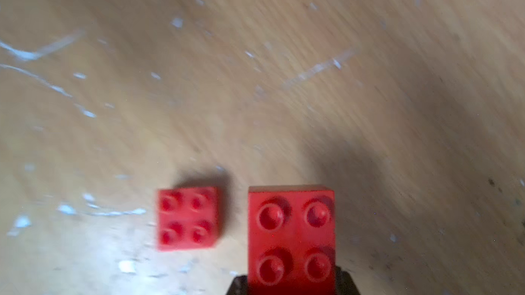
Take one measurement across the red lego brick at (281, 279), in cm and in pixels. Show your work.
Physical span ≈ 2.8 cm
Edge pixels: (247, 279), (334, 279)
Span in the image = 334 − 247 = 87 px
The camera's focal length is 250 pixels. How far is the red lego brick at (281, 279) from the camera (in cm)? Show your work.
Distance = focal length × physical span ÷ span in the image = 250 × 2.8 ÷ 87 = 8.0 cm
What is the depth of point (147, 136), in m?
0.163
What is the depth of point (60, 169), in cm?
15.7
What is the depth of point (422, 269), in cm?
16.3
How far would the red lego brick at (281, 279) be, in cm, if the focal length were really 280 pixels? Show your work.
Distance = focal length × physical span ÷ span in the image = 280 × 2.8 ÷ 87 = 9.0 cm
